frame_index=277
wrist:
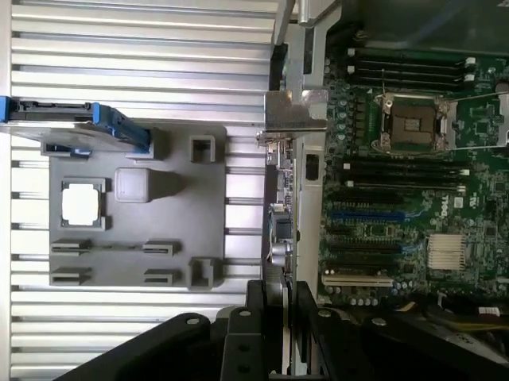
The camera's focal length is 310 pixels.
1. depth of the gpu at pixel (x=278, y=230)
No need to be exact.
It's 15 centimetres away.
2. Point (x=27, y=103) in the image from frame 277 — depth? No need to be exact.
About 24 centimetres.
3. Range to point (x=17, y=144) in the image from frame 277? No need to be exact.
About 39 centimetres.
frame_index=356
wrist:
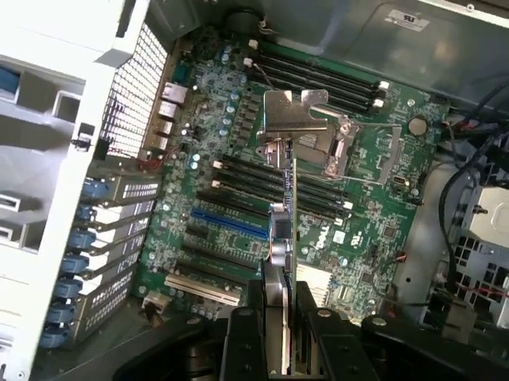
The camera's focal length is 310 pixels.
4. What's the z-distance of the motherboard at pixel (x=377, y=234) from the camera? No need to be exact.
It's roughly 35 centimetres from the lens.
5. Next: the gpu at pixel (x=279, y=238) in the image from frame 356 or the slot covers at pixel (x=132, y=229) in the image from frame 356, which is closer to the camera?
Should be the gpu.
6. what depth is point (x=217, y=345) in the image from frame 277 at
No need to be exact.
It's roughly 10 centimetres from the lens.
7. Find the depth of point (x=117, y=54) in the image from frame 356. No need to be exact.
Approximately 21 centimetres.
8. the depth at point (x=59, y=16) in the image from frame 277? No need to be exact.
It's about 39 centimetres away.
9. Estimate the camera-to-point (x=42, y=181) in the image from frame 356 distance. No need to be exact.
Close to 37 centimetres.
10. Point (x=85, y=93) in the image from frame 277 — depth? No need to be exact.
The depth is 39 centimetres.
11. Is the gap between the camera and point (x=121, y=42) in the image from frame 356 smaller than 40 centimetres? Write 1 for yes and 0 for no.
1
